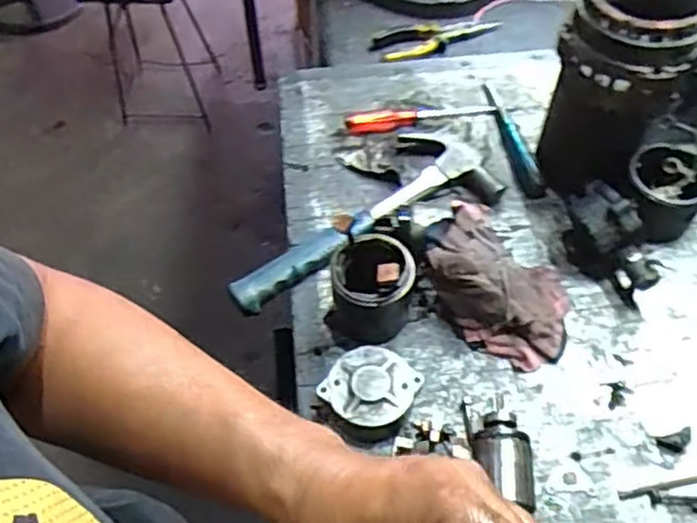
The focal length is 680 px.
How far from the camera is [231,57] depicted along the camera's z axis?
7.362ft

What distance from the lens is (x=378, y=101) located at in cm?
88.9

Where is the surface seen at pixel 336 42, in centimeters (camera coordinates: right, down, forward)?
(-1.8, -32.3, 100.4)

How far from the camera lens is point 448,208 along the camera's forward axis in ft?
2.351

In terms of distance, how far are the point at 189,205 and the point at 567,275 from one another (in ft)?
4.233

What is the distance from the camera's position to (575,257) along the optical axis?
75.0 cm

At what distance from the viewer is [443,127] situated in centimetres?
84.7

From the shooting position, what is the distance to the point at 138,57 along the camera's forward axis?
1.988m

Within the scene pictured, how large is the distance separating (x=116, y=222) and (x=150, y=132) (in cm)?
26.7

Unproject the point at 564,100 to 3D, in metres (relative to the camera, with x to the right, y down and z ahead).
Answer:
(0.232, -0.173, 0.730)

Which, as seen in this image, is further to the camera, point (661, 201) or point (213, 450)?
point (661, 201)

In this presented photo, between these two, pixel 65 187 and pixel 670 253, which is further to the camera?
pixel 65 187

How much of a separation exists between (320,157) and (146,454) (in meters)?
0.511

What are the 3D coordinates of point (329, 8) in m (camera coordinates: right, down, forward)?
(-0.029, -0.384, 1.030)

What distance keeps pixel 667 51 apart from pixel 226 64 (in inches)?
72.12

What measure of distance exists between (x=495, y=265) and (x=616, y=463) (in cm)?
21.2

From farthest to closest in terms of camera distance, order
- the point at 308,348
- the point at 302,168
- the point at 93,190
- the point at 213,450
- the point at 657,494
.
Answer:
the point at 93,190 > the point at 302,168 > the point at 308,348 > the point at 657,494 > the point at 213,450

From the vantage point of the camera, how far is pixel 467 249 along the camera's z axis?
680mm

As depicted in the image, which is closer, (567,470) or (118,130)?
(567,470)

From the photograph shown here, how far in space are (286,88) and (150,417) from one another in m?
0.599

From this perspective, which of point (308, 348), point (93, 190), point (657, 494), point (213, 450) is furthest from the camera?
point (93, 190)

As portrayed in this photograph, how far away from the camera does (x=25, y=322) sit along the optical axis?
36.9cm

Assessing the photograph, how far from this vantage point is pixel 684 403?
653 mm
